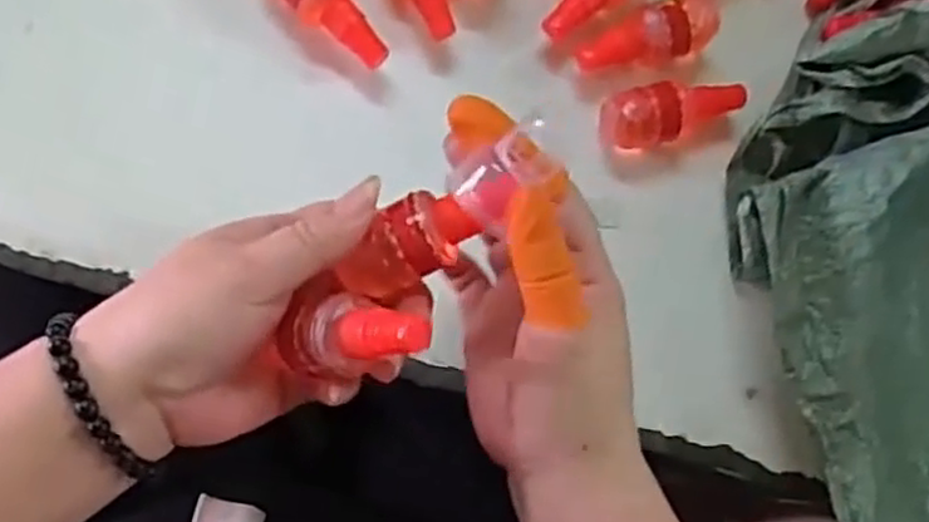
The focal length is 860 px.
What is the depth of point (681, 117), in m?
0.438
